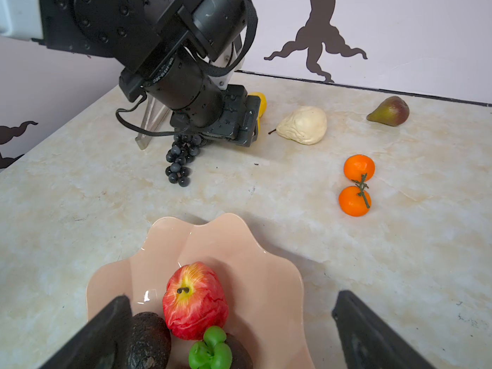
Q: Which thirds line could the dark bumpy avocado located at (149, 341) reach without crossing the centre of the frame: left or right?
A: Left.
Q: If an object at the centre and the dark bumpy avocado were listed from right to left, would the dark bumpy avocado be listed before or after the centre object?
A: After.
